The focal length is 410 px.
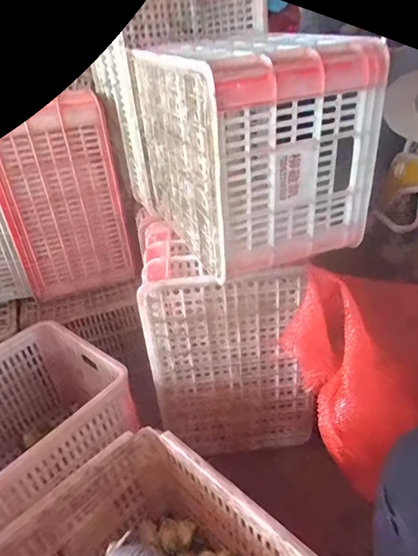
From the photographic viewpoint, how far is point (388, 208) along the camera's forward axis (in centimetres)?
124.4

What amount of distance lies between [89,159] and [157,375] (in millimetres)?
550

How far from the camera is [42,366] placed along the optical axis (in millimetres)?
1072

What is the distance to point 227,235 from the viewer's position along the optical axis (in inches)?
25.61

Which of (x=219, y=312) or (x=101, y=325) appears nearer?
(x=219, y=312)

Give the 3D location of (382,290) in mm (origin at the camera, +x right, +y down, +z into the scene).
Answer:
(358, 25, 847)

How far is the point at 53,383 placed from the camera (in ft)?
3.624

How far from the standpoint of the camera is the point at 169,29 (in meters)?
1.078

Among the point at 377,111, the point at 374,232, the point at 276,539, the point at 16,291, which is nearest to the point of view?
the point at 276,539

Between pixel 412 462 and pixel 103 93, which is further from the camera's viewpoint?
pixel 103 93

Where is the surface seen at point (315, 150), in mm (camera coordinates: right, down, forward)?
(165, -197, 633)

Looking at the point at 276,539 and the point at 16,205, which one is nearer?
the point at 276,539

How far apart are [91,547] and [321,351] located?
548mm

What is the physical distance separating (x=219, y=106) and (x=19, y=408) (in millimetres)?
919

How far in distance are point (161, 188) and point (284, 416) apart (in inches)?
23.12

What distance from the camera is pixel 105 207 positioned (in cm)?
108.0

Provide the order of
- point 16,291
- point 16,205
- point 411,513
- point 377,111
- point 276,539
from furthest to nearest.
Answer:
point 16,291, point 16,205, point 377,111, point 276,539, point 411,513

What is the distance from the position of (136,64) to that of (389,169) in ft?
3.095

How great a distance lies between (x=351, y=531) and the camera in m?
0.862

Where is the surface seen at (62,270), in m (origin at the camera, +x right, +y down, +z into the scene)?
(-0.396, -0.020, 1.109)

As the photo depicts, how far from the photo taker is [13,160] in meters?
0.951

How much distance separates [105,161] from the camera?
3.307ft

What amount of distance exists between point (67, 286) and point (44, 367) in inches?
8.75
